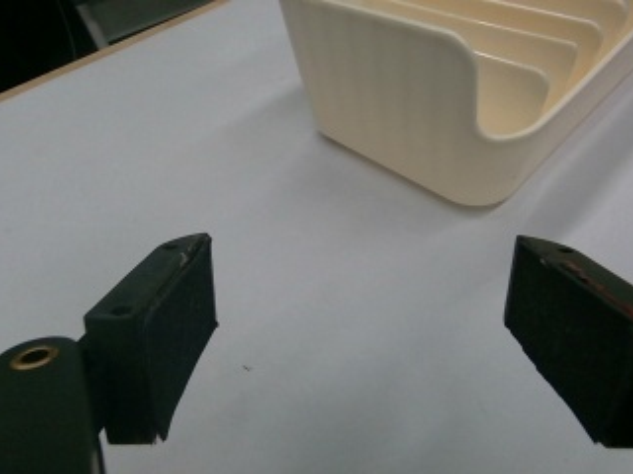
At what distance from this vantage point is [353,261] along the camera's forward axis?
8.06 inches

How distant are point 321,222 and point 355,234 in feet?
0.065

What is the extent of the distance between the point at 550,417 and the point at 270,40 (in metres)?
0.347

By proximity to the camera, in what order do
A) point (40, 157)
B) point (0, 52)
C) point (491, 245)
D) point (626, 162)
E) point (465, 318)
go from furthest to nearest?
point (0, 52), point (40, 157), point (626, 162), point (491, 245), point (465, 318)

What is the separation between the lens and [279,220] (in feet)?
0.754

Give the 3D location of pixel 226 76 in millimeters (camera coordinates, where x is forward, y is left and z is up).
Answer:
(341, 71, 128)

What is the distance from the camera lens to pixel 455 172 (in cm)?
19.8

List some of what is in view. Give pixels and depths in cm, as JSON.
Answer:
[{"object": "cream tray", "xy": [416, 109], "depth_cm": 18.7}]

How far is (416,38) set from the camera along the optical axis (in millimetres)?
161

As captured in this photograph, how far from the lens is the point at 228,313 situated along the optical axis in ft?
0.643

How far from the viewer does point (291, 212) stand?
23.2cm

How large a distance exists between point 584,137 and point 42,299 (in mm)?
302

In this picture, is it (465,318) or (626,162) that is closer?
(465,318)

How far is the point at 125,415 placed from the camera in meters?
0.070

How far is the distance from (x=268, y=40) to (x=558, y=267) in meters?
0.353

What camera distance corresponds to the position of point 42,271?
0.230 metres

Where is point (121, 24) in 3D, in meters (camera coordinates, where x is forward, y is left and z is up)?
(1.510, 0.686, 0.750)

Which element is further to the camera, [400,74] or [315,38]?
[315,38]
